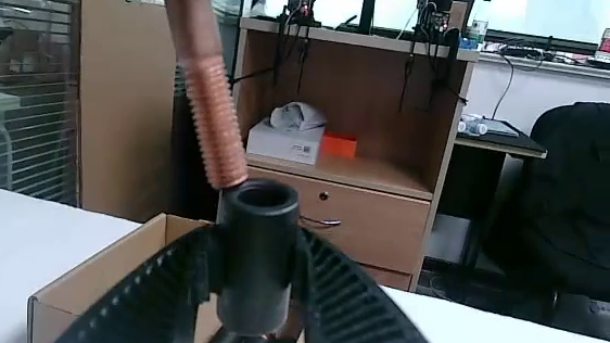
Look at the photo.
**How wide does the hand have to open to take the dark sleeve? Roughly is fine.**
0.02 metres

**How much does the dark sleeve measure along its longest side?
[A] 0.08 metres
[B] 0.04 metres**
B

**What is the depth value of the dark sleeve?
[A] 0.12 metres
[B] 0.07 metres**
A

